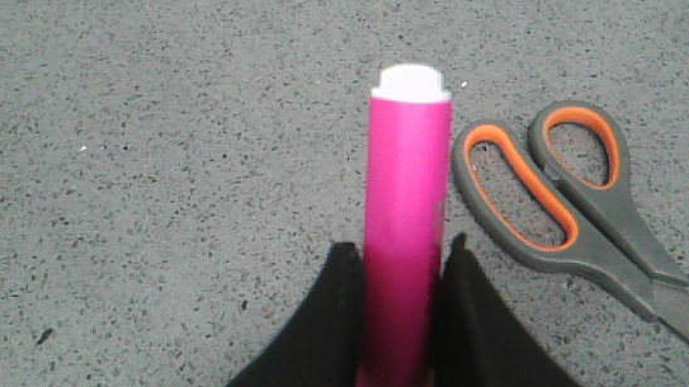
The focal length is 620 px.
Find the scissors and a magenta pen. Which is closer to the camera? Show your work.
Scissors: pixel (608, 248), depth ≈ 24.5 cm
Magenta pen: pixel (410, 103), depth ≈ 9.5 cm
Comparison: 9.5 < 24.5
Closer to the camera: magenta pen
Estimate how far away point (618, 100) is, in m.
0.303
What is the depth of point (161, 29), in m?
0.331
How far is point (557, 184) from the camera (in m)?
0.265
